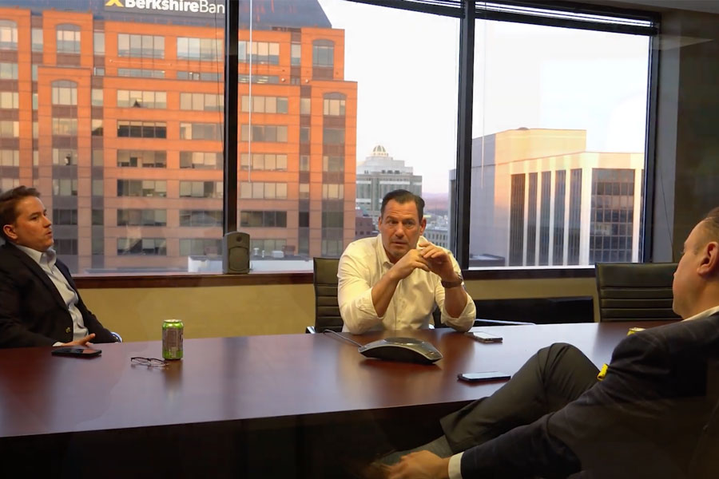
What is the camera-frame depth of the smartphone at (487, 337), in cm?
243.8
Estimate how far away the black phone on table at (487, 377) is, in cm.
188.5
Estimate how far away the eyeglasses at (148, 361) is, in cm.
198.1
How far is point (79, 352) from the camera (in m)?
2.055
